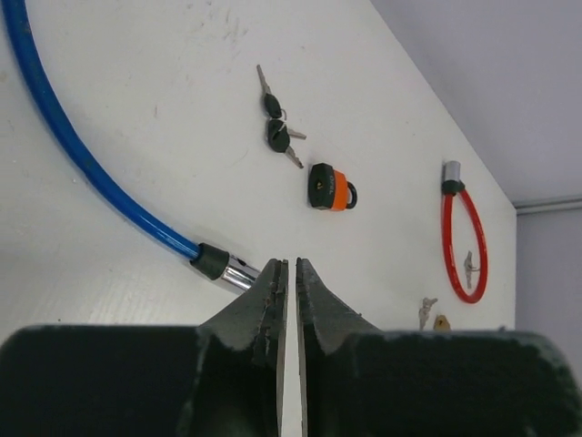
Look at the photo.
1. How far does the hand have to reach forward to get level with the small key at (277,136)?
The small key at (277,136): 7.8 in.
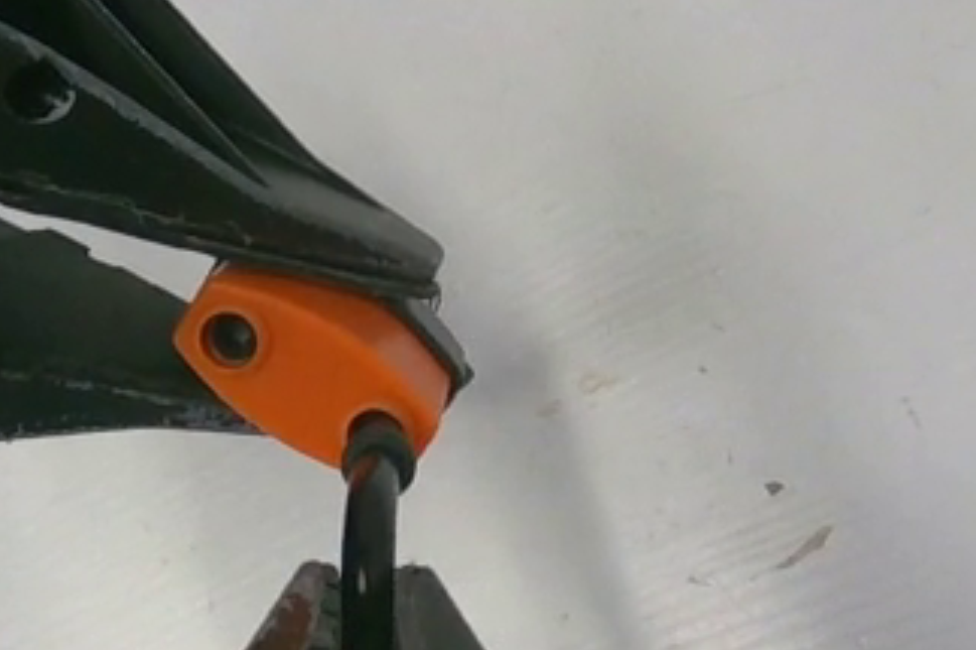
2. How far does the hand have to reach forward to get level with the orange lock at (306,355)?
The orange lock at (306,355): 1.6 in.
